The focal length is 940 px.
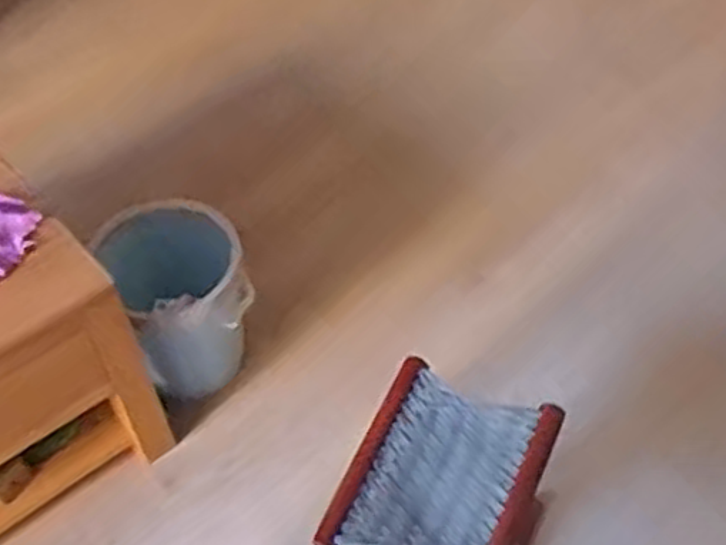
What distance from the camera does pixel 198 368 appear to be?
1.559 m

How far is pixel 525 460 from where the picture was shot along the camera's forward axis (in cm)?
122.6

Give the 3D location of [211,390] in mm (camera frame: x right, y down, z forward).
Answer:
(-261, 204, 1620)

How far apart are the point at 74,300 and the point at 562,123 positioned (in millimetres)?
1231

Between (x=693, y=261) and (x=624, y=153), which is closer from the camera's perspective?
(x=693, y=261)

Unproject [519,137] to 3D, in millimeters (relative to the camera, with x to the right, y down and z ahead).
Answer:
(345, -294, 2086)

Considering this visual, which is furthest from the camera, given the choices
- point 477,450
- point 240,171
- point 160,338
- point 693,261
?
point 240,171

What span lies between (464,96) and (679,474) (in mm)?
1012

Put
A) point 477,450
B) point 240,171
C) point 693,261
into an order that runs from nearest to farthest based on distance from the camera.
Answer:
point 477,450
point 693,261
point 240,171

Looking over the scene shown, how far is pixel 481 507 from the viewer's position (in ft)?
3.879

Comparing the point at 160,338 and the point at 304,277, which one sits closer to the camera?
the point at 160,338

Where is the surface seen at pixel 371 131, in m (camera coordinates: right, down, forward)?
(0.020, -0.308, 2.112)

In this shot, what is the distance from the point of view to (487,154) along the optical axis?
81.18 inches

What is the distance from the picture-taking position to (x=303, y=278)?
184.5 centimetres

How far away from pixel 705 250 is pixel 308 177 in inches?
32.72

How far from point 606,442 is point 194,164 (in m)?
1.041

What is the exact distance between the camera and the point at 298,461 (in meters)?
1.517

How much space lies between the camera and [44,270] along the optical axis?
127.9 cm

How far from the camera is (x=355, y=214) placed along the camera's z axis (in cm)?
198.7

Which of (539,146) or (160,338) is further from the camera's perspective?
(539,146)

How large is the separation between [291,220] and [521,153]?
0.522 m

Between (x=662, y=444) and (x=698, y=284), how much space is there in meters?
0.366

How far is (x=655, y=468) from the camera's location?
154.4cm
